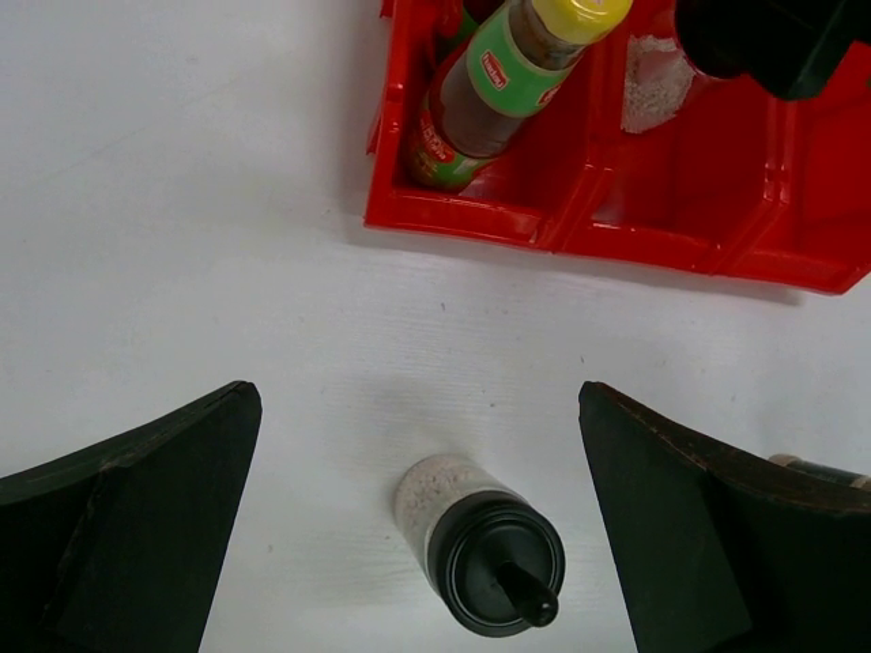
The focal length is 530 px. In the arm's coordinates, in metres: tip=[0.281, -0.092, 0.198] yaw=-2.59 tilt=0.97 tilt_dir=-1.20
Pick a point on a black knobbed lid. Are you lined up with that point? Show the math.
Black knobbed lid: at (497, 557)
Where the gripper would land if lowered vertically: (351, 376)
Offset right in the picture: about 0.052 m
Offset up in the picture: about -0.077 m
Picture right, in the arm's axes = (cos(yaw), sin(yaw)) = (cos(-2.59), sin(-2.59)) = (-0.852, -0.524)
Picture up, in the arm's axes = (-sin(yaw), cos(yaw)) = (0.524, -0.852)
Move = offset right * picture right + offset up * picture up = 0.052 * (-0.852, -0.524) + (-0.077) * (0.524, -0.852) = (-0.085, 0.038) m
New position = tip + move = (0.281, -0.092) + (-0.085, 0.038) = (0.196, -0.054) m
Length of the move = sqrt((-0.085)^2 + 0.038^2) = 0.093 m
Lined up (within 0.02 m)? 0.093 >= 0.02, so no
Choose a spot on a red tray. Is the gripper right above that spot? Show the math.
Red tray: at (745, 187)
Where the gripper would land if lowered vertically: (351, 376)
Offset right in the picture: about 0.236 m
Offset up in the picture: about 0.118 m
Picture right, in the arm's axes = (cos(yaw), sin(yaw)) = (cos(-2.59), sin(-2.59)) = (-0.852, -0.524)
Picture up, in the arm's axes = (-sin(yaw), cos(yaw)) = (0.524, -0.852)
Move = offset right * picture right + offset up * picture up = 0.236 * (-0.852, -0.524) + 0.118 * (0.524, -0.852) = (-0.139, -0.224) m
New position = tip + move = (0.281, -0.092) + (-0.139, -0.224) = (0.142, -0.316) m
Length of the move = sqrt((-0.139)^2 + (-0.224)^2) = 0.264 m
Lined up (within 0.02 m)? 0.264 >= 0.02, so no
